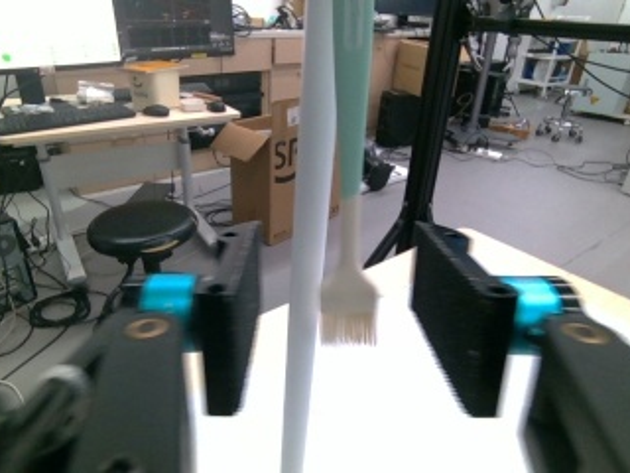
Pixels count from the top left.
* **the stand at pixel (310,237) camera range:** 23 cm.
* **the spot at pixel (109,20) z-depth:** 145 cm.
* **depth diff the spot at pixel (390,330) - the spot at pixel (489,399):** 50 cm.
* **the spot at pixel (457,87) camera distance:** 415 cm.
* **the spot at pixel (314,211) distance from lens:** 23 cm.
